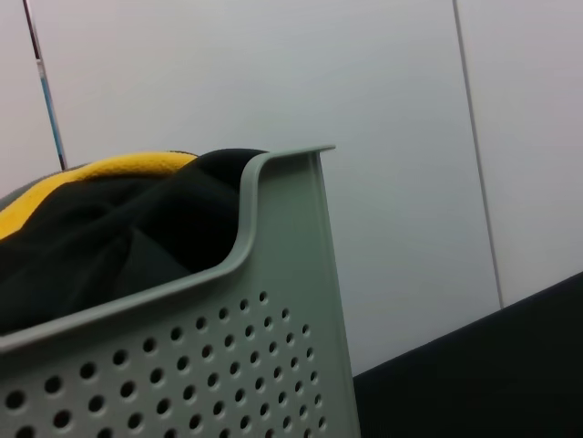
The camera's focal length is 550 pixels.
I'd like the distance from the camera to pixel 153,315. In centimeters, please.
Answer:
Close to 18.0 centimeters.
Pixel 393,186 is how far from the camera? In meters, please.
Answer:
Maybe 0.561 meters.
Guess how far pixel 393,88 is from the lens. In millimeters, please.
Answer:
Maybe 563 millimeters.
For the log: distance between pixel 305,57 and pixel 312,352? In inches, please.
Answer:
Around 13.7 inches.
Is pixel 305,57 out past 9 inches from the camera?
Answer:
yes
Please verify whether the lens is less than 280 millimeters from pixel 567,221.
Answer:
no
